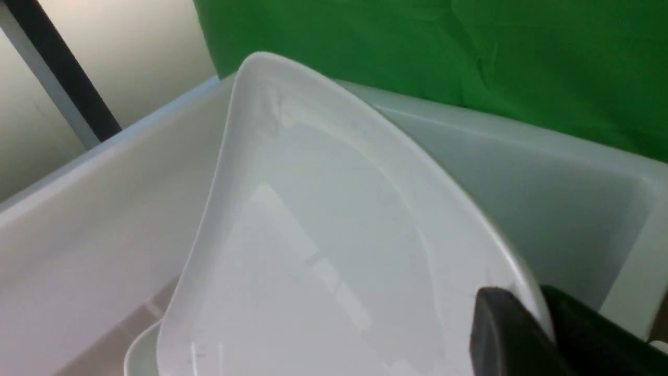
From this vantage point, how far off is the surface at x=79, y=360? (Unit: centimeters) Answer in a sentence. Relative to the camera, the surface at x=79, y=360 sits at a depth of 42.4 centimetres.
From the camera, how far is the surface at x=290, y=315? (Unit: centimeters) Answer in a sentence. The range from the camera to the surface at x=290, y=315 is 20.0 centimetres.
Which of the two, the surface at x=100, y=289 or the surface at x=611, y=185, is further from the camera? Answer in a sentence. Of the surface at x=100, y=289 and the surface at x=611, y=185, the one farther from the camera is the surface at x=100, y=289.
distance from camera to the surface at x=326, y=164? (Unit: centimeters) Answer in a sentence. Along the camera's viewing axis, the surface at x=326, y=164 is 18.8 centimetres out.
